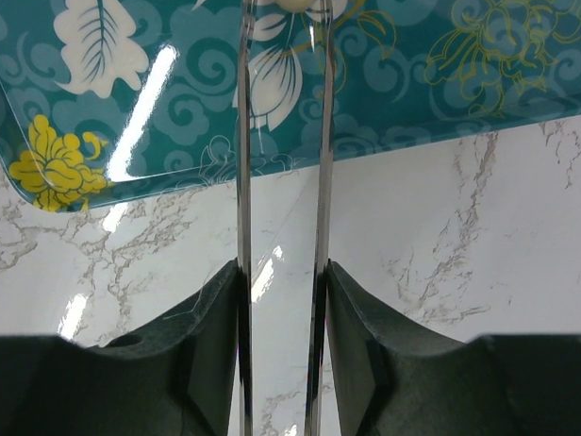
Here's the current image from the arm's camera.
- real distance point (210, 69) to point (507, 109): 152 mm.
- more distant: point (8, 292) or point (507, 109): Point (8, 292).
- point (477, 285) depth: 228 mm.
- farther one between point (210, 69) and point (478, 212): Point (478, 212).
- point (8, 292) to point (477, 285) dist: 294 mm.
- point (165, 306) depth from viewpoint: 231 mm.
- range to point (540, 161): 202 mm.
